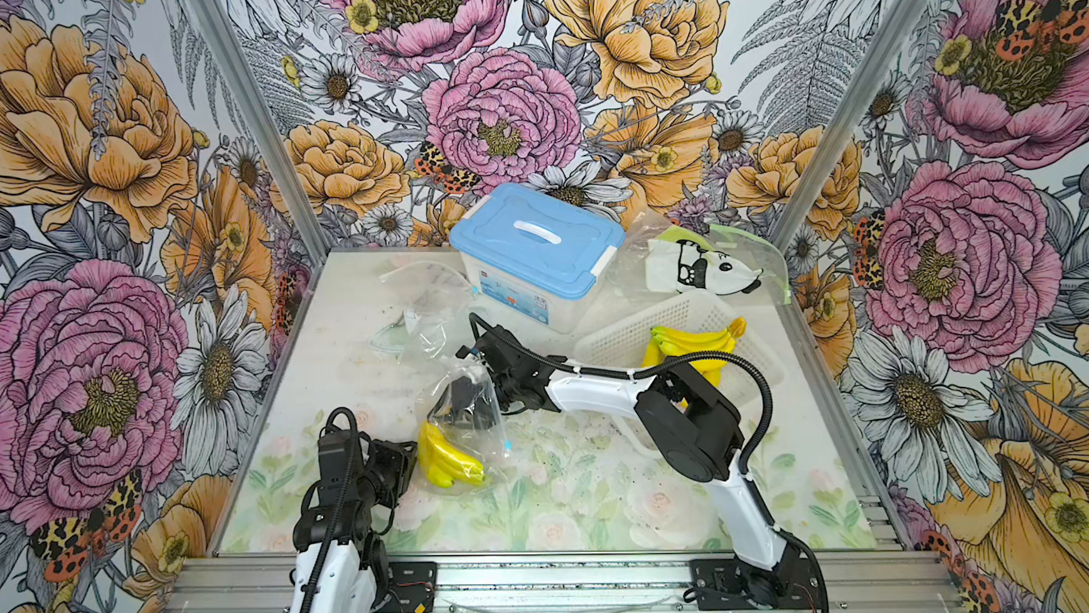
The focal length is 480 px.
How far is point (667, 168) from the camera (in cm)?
110.5
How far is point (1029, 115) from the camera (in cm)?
64.5
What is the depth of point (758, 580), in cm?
65.9
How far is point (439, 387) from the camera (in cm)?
82.6
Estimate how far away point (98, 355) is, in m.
0.628
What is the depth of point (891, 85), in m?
0.882
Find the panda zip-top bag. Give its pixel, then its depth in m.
(739, 261), 1.053 m
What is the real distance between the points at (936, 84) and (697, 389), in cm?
68.9
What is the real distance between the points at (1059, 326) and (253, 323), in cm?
130.1
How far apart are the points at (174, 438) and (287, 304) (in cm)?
41.5
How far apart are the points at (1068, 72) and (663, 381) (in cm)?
63.5
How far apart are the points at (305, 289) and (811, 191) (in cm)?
124.8
